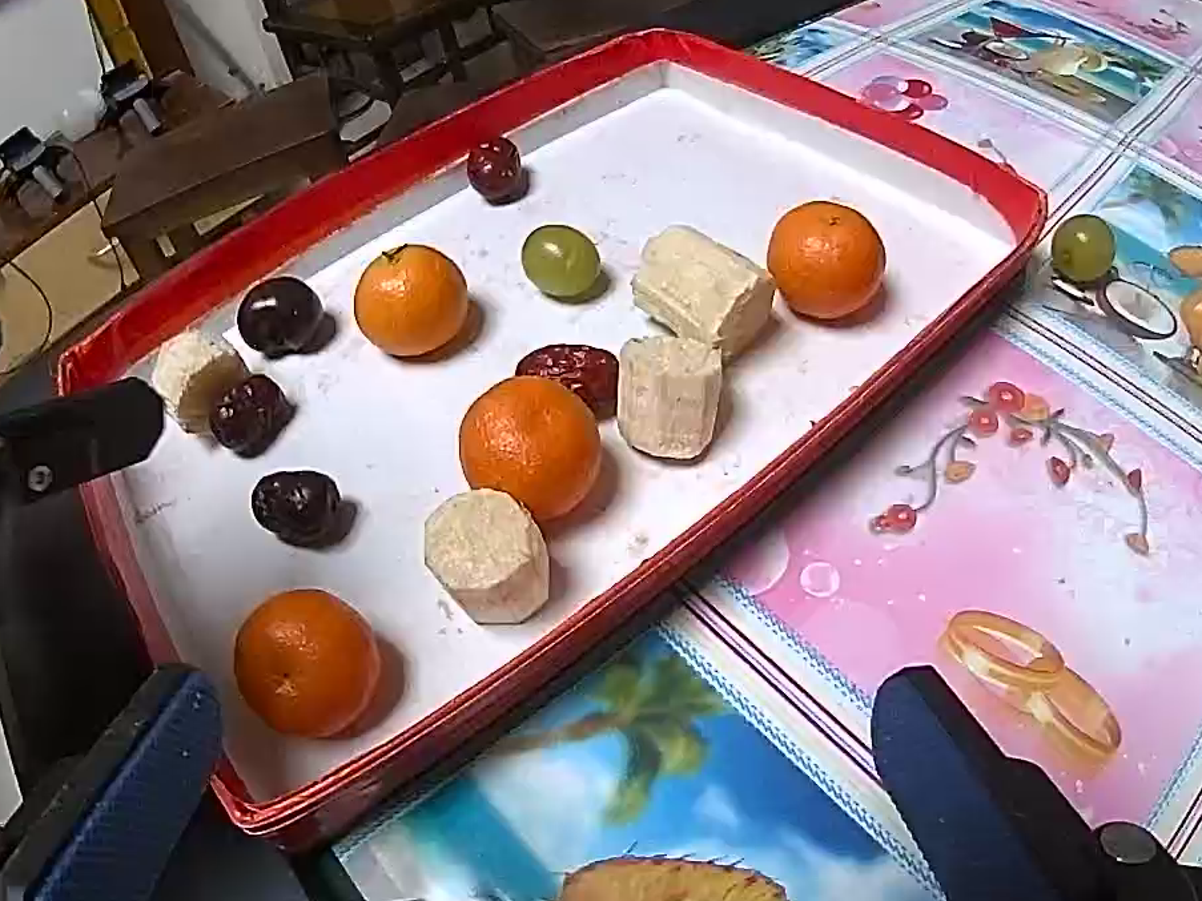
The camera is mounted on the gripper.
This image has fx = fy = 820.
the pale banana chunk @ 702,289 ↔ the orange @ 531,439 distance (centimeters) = 7.0
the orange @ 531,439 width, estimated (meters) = 0.036
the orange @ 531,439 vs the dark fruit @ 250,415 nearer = orange
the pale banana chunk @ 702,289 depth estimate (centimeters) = 22.6
